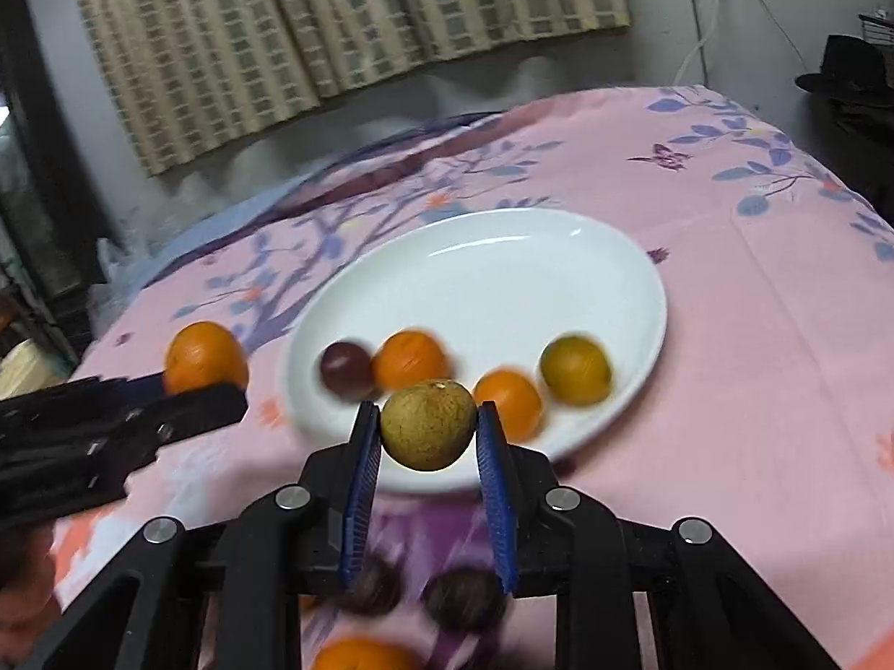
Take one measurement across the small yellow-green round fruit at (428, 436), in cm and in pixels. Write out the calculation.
Physical size ≈ 2.4 cm
Opposite edges: (428, 381), (428, 471)
Apparent size = 471 - 381 = 90 px
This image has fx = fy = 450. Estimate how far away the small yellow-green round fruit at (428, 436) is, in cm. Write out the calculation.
Depth = focal length * physical size / apparent size = 450 * 2.4 / 90 = 12.0 cm
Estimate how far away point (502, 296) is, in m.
0.328
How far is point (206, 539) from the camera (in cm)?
6.6
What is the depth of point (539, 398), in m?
0.209
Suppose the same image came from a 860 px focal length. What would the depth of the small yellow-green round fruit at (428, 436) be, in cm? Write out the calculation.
Depth = focal length * physical size / apparent size = 860 * 2.4 / 90 = 22.9 cm
